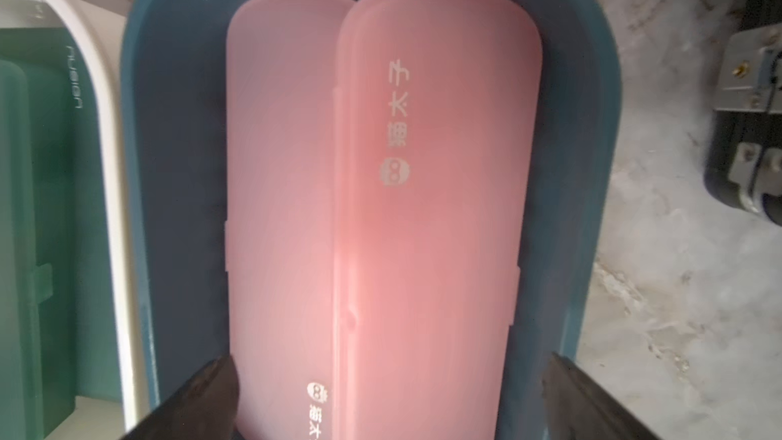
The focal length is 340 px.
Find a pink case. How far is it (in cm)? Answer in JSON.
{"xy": [440, 49], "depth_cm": 11.3}
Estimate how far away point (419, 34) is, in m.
0.11
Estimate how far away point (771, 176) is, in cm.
11.9
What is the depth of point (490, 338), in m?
0.14
